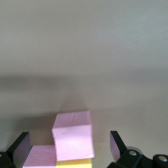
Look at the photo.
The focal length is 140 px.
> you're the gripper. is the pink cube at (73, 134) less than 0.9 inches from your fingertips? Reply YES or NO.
NO.
